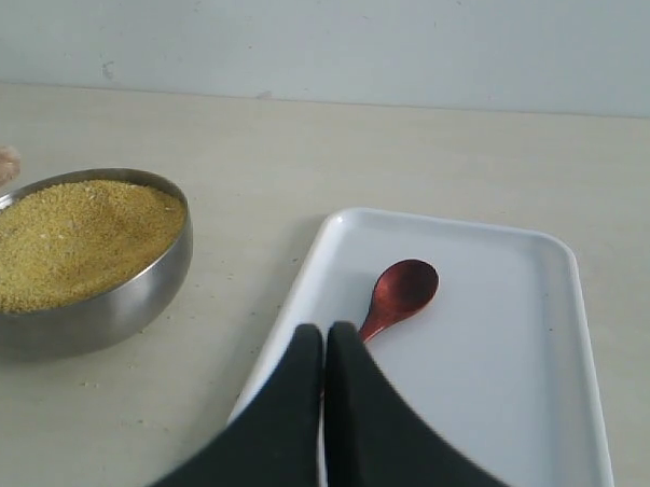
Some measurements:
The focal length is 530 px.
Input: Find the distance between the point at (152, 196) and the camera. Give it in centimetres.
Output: about 37.5cm
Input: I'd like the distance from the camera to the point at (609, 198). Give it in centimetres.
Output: about 49.0cm
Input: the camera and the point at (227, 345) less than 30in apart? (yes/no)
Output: yes
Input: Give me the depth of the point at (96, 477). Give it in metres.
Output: about 0.282m
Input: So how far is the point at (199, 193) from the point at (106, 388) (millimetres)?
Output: about 217mm
